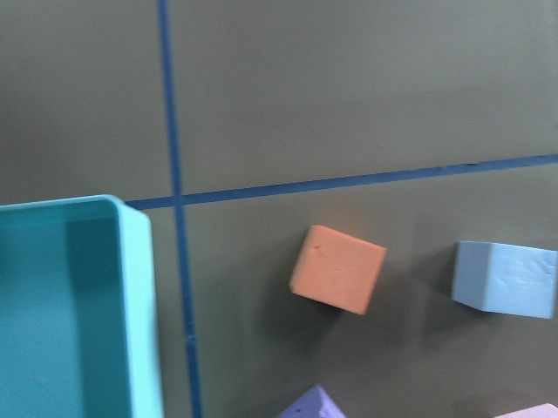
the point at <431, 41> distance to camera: 16.4 inches.
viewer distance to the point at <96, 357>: 15.4 inches.
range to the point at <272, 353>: 15.7 inches.
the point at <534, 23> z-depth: 16.6 inches.
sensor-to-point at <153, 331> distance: 14.9 inches.
